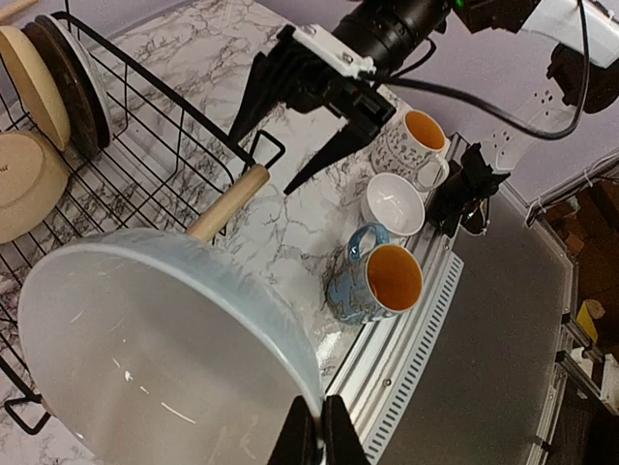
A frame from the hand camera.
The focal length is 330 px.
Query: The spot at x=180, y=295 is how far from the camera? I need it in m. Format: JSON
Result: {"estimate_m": 0.130}
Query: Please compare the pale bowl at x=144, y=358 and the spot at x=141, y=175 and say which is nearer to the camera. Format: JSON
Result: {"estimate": "pale bowl at x=144, y=358"}
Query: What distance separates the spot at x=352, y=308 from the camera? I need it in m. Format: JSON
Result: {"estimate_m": 0.400}
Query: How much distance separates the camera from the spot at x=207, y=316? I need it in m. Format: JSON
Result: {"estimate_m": 0.133}
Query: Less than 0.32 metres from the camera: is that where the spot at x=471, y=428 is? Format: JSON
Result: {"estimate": false}
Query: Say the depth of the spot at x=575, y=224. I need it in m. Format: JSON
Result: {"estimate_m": 1.498}
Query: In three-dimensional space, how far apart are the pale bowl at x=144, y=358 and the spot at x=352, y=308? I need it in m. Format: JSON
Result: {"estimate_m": 0.296}
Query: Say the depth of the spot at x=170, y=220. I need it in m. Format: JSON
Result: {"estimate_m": 0.418}
